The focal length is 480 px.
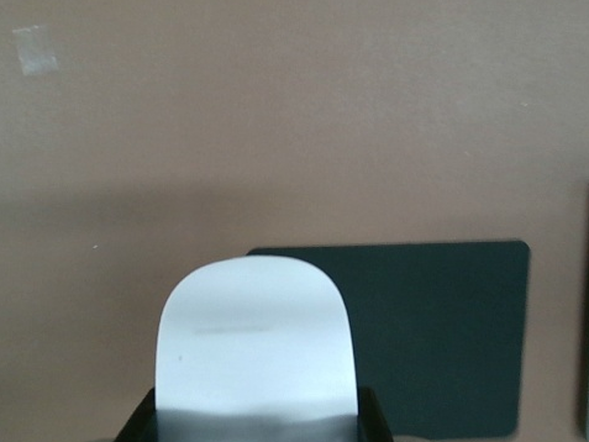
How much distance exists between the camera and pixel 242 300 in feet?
0.458

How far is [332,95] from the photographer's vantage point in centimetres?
32.4

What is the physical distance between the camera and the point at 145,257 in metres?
0.344

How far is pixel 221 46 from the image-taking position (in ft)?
1.038

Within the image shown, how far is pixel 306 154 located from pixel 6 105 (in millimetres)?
206

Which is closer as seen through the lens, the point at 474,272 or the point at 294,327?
the point at 294,327

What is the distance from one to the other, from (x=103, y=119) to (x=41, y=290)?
0.135 metres

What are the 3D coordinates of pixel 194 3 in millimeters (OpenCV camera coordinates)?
(-65, -141, 311)

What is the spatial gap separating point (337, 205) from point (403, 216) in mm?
47

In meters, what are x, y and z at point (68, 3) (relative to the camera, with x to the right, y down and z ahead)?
(-0.147, -0.142, 0.310)

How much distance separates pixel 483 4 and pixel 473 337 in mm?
235

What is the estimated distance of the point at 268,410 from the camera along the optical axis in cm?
13.3

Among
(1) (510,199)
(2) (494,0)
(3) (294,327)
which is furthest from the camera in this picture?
(1) (510,199)

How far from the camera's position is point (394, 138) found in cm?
33.0

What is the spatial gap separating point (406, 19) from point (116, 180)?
22.4 centimetres

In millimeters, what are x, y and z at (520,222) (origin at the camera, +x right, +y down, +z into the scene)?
(162, 1, 342)

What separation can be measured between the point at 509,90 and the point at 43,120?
31.7 centimetres

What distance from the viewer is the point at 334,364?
136mm

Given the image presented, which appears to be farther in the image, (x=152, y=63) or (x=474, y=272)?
(x=474, y=272)

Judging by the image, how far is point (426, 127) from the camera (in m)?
0.329

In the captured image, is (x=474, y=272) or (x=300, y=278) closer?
(x=300, y=278)

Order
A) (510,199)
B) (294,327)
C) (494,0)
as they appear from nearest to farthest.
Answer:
(294,327)
(494,0)
(510,199)

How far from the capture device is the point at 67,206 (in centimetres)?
33.6
